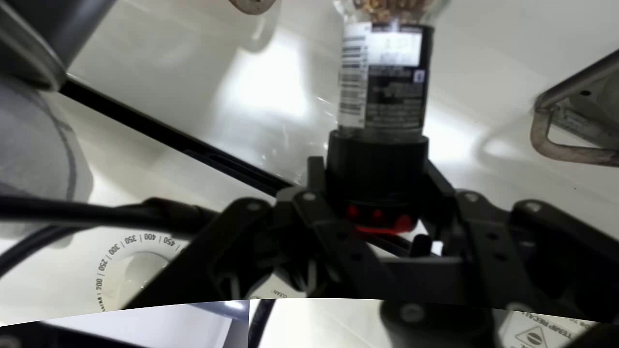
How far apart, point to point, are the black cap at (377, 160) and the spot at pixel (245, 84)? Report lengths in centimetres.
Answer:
roughly 15.0 centimetres
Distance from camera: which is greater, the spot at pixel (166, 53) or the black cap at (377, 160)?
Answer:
the spot at pixel (166, 53)
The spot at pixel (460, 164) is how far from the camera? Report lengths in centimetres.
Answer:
roughly 28.4 centimetres
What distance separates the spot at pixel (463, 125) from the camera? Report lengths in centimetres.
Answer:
roughly 26.9 centimetres
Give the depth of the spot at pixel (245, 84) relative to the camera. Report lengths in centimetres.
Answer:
roughly 26.0 centimetres
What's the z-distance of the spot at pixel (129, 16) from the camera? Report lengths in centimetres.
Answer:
roughly 24.4 centimetres
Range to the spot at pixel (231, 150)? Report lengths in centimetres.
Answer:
roughly 27.2 centimetres
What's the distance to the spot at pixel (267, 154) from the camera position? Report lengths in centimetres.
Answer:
roughly 27.4 centimetres
